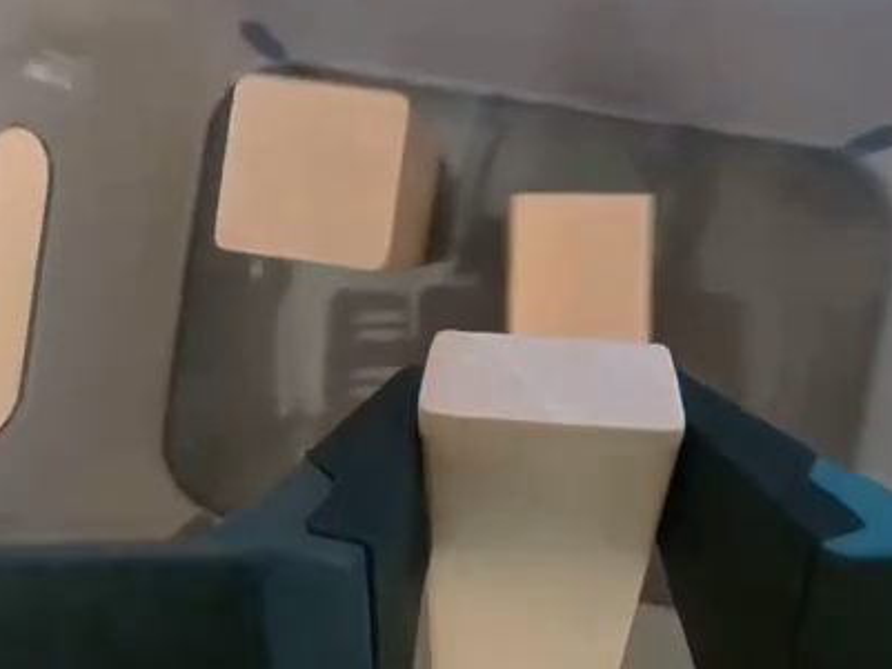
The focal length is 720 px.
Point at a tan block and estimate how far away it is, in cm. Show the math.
Pixel: (330, 161)
Edges: (317, 260), (342, 84)
Size in the image = √((342 − 317)² + (260 − 84)²) = 178 px
Actual size ≈ 3.0 cm
Depth = focal length × actual size / size in the image = 720 × 3.0 / 178 = 12.1 cm
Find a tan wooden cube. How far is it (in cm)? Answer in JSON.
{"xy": [581, 234], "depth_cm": 14.1}
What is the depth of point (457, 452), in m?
0.08
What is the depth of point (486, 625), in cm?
10.4
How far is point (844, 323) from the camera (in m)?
0.20
